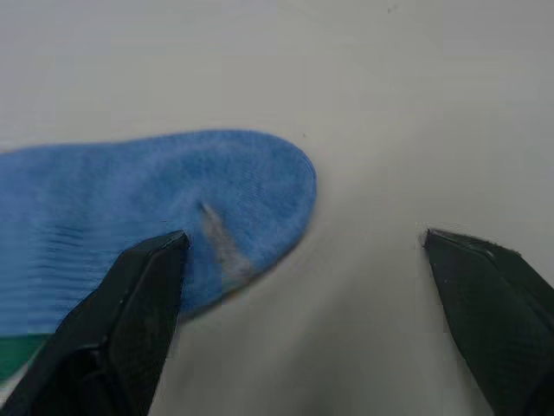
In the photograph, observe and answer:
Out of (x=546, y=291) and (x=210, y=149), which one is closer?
(x=546, y=291)

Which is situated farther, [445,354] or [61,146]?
[61,146]

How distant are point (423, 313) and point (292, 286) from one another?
0.120 ft

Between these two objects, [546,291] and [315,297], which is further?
[315,297]

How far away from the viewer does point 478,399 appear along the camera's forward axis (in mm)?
80

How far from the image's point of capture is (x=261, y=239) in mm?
98

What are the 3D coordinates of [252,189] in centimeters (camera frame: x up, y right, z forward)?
(0.6, -0.8, 10.9)

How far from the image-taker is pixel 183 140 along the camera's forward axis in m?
0.123

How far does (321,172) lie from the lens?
124 mm

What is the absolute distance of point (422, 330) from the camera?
0.088 meters

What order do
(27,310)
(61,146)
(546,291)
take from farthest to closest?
(61,146)
(27,310)
(546,291)

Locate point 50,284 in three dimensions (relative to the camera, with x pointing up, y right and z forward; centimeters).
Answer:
(-2.1, -6.2, 9.3)

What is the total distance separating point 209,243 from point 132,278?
1.36 inches

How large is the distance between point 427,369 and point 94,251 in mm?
97

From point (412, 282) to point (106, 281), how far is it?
7.8 centimetres

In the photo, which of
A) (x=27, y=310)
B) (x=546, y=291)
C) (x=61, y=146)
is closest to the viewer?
(x=546, y=291)

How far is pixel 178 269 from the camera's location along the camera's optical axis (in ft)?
0.283

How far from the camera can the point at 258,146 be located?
118 mm

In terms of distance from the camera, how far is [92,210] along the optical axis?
0.363 feet

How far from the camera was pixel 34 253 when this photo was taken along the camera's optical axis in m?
0.099

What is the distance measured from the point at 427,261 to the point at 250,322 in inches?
2.11

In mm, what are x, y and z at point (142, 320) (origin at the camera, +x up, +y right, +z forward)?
(-22, -26, 66)

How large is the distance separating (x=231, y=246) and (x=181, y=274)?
0.66 inches
